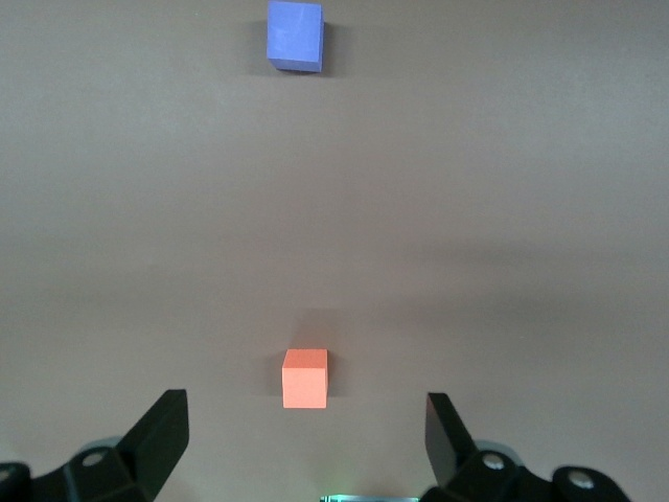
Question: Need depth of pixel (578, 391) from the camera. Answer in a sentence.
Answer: The z-distance from the camera to pixel (578, 391) is 62.5 centimeters.

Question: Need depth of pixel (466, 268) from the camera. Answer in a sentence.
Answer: The z-distance from the camera to pixel (466, 268) is 57.9 centimeters.

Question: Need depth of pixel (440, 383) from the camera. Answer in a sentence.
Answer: The z-distance from the camera to pixel (440, 383) is 62.4 centimeters.

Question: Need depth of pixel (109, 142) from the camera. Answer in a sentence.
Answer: The z-distance from the camera to pixel (109, 142) is 54.2 centimeters.

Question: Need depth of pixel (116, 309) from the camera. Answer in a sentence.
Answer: The z-distance from the camera to pixel (116, 309) is 59.9 centimeters.

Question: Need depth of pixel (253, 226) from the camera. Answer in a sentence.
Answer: The z-distance from the camera to pixel (253, 226) is 56.8 centimeters.

